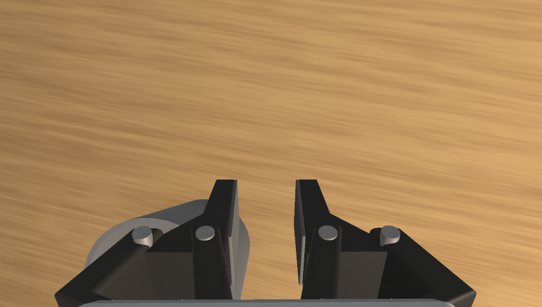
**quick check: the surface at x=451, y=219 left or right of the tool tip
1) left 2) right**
2)

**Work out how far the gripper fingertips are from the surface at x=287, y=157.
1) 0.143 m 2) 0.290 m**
1)

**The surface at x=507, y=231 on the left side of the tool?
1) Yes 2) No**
2)

